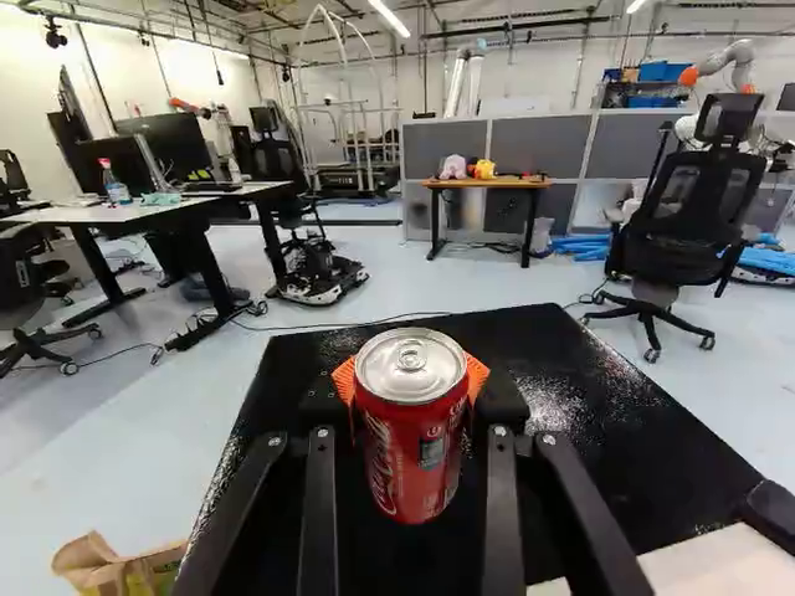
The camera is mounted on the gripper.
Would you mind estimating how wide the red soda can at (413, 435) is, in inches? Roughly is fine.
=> About 2 in
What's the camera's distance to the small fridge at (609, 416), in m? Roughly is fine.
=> About 0.30 m
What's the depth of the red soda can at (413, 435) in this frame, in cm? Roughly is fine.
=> About 14 cm
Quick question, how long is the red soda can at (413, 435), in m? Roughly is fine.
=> About 0.11 m
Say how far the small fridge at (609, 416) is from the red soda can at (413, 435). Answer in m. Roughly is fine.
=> About 0.27 m
